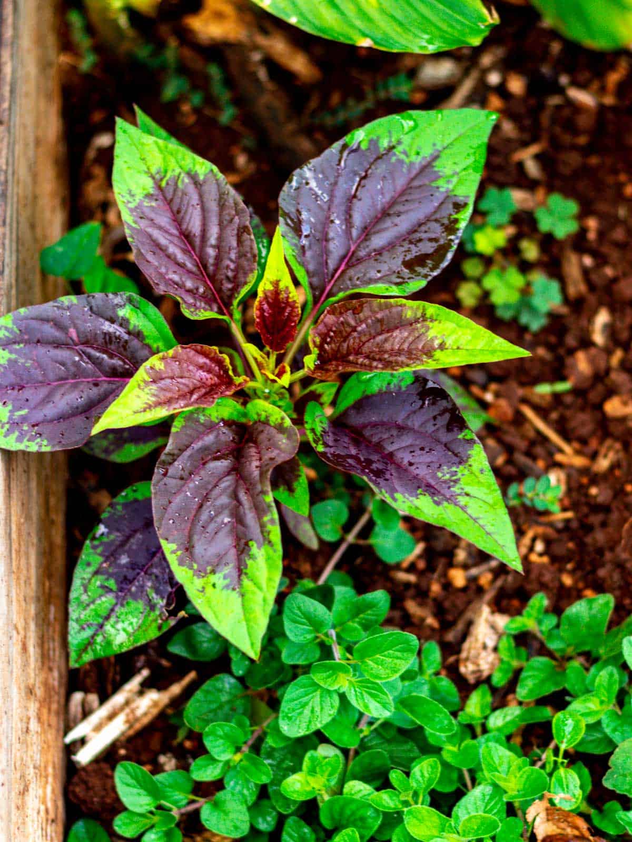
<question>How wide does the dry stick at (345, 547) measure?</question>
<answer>0.3 cm</answer>
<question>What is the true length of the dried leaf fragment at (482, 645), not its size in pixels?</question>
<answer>2.7 cm</answer>
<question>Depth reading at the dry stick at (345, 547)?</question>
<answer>41.2 cm</answer>
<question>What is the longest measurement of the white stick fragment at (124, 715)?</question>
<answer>5.0 cm</answer>
